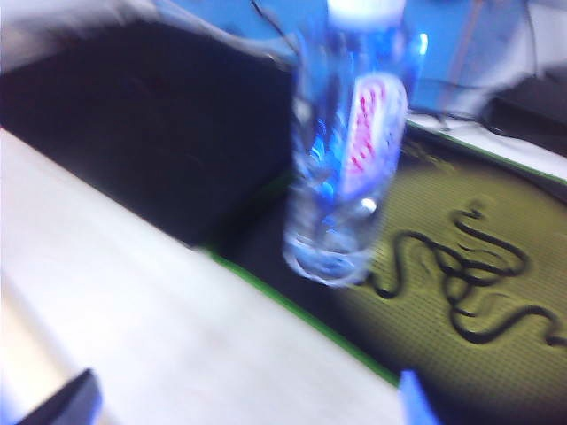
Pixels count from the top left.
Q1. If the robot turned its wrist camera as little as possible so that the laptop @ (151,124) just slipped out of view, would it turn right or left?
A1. Right.

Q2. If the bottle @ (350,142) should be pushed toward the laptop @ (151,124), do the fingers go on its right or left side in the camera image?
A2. Right.

